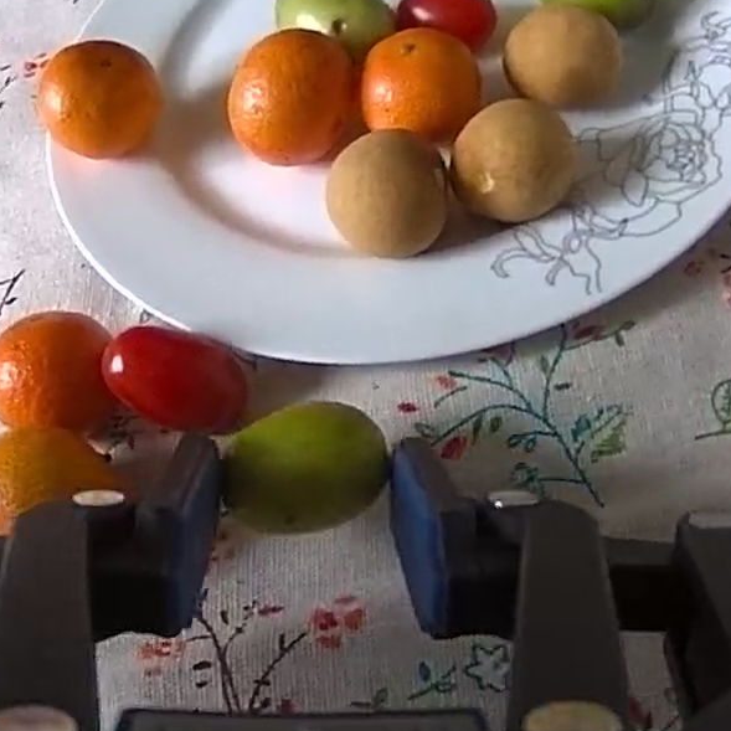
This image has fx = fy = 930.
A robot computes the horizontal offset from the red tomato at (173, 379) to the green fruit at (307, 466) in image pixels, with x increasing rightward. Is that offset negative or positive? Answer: Positive
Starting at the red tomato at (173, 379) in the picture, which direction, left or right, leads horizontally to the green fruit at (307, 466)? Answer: Right
